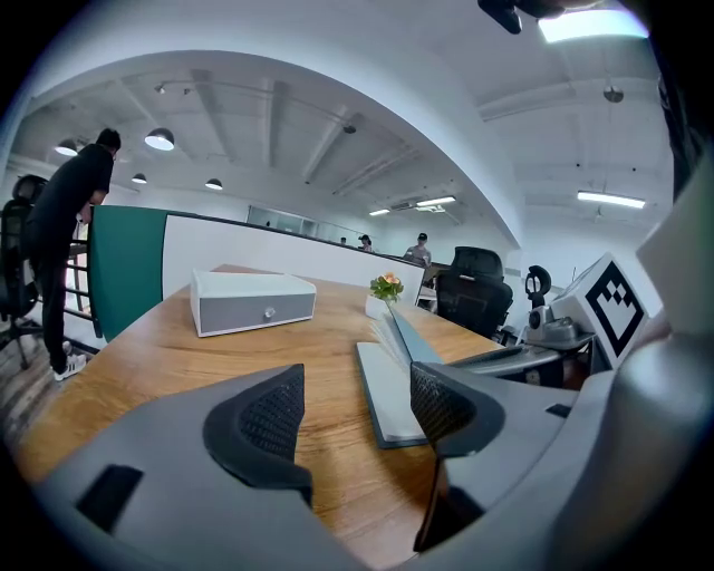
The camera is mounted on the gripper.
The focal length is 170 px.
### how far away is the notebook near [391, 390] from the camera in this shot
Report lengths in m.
approx. 0.21 metres

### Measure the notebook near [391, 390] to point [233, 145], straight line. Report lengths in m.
approx. 5.71 metres

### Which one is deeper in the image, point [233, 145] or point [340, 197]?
point [340, 197]

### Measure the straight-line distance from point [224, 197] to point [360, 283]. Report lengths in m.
approx. 5.51 metres

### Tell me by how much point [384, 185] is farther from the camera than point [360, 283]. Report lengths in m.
approx. 3.50 metres

